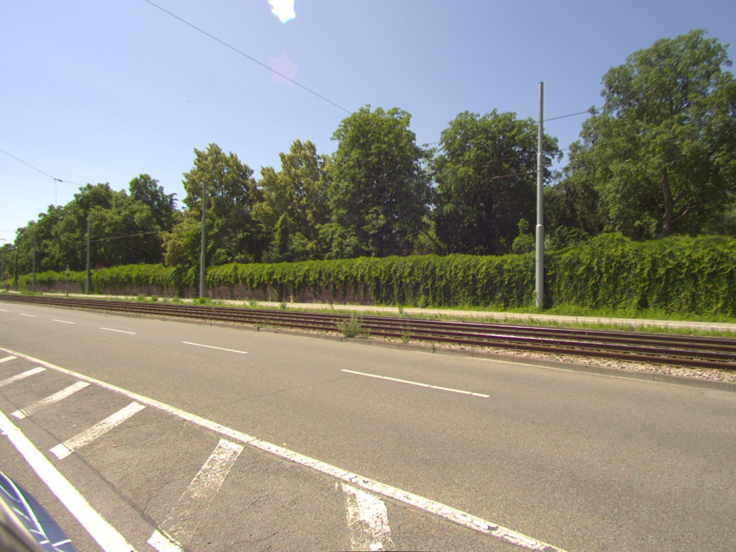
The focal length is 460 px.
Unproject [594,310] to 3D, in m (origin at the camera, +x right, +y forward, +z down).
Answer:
(9.70, 19.24, 1.44)

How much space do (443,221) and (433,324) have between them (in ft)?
51.6

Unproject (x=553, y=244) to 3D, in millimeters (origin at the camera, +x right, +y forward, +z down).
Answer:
(16392, 39739, -2725)

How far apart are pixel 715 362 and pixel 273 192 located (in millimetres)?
41304

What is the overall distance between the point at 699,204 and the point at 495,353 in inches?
860

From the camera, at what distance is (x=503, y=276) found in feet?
73.1

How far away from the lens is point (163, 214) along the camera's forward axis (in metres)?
76.9

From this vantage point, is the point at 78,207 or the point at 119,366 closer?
the point at 119,366

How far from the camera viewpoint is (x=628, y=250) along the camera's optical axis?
1864cm

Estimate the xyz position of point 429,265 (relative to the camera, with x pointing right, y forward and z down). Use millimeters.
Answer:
(3448, 25365, -550)

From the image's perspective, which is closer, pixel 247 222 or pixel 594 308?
pixel 594 308

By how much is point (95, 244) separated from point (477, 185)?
65495mm

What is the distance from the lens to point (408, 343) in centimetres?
1117

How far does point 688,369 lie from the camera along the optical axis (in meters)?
8.05

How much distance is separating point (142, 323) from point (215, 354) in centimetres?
1127

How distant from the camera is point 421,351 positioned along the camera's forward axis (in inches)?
418

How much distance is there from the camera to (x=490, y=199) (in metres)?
33.0

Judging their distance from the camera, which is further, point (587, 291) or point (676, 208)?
point (676, 208)

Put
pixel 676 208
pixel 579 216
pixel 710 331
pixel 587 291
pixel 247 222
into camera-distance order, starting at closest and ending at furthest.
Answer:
pixel 710 331 < pixel 587 291 < pixel 676 208 < pixel 579 216 < pixel 247 222

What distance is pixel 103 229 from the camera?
65940mm

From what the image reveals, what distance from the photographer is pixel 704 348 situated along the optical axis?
35.0 feet

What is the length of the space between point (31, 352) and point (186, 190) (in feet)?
130

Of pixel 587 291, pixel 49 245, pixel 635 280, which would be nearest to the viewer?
pixel 635 280
